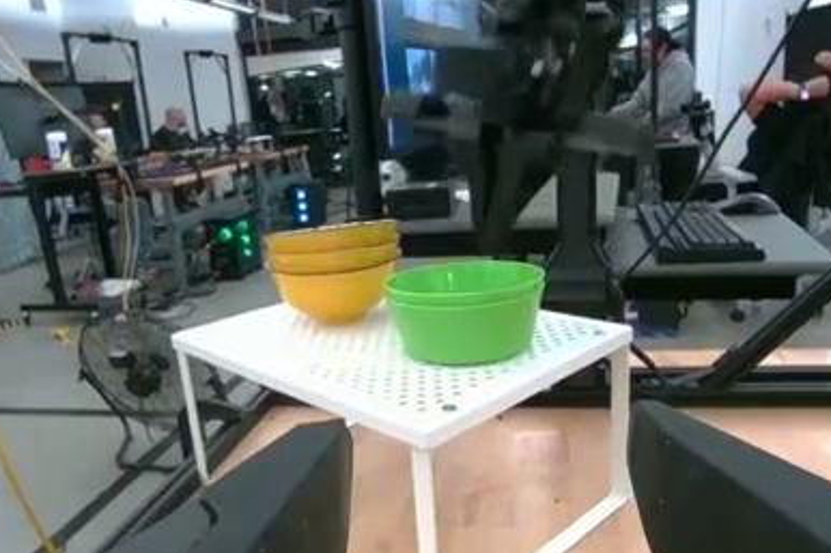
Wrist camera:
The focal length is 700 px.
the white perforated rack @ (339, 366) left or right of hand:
left
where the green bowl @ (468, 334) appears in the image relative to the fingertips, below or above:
above
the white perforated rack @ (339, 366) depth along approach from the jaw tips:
367 mm
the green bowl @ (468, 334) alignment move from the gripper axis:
22 mm right and 125 mm down
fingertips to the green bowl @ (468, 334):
368 mm
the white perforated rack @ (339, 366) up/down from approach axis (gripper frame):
160 mm down
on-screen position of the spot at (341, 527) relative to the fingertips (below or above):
below
